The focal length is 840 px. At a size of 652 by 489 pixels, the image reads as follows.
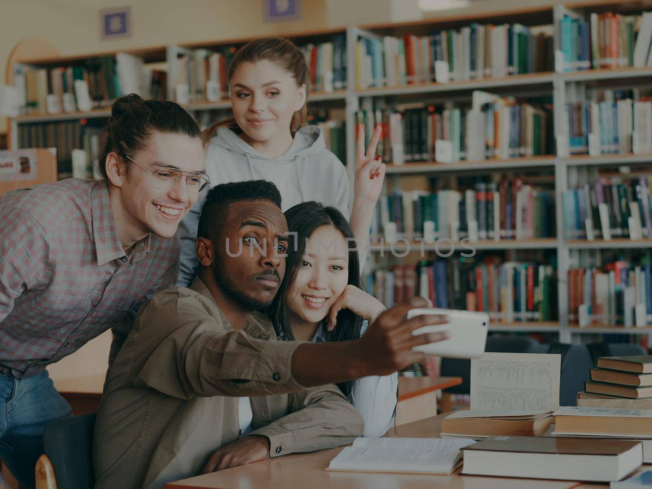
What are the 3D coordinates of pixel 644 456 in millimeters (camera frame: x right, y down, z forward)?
(549, 365, 1435)

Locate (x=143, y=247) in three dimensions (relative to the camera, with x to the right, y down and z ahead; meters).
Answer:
(-0.42, 0.01, 1.94)

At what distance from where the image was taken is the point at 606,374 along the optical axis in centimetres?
181

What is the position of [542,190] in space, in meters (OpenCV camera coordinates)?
(1.19, -0.29, 4.59)

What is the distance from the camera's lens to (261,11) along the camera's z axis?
8.95m

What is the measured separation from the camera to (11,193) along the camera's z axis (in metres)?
1.80

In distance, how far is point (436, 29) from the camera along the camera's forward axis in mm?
4754

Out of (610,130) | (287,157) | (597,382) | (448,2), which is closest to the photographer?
(597,382)

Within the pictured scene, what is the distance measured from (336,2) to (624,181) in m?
1.96

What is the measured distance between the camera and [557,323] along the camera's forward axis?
4.42 meters

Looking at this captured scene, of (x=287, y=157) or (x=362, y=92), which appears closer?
(x=287, y=157)

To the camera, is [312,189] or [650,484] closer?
[650,484]

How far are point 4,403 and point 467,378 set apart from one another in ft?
7.75

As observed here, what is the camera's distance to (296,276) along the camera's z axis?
1948mm

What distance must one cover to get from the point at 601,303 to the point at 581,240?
34 centimetres

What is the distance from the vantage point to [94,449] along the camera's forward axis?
165 cm

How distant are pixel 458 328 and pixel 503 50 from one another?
3.58m

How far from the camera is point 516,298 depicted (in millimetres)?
4548

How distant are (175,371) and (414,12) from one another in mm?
4123

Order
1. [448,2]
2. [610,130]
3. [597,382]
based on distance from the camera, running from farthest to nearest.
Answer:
[448,2], [610,130], [597,382]

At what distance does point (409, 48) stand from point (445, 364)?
181cm

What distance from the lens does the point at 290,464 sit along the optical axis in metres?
1.53
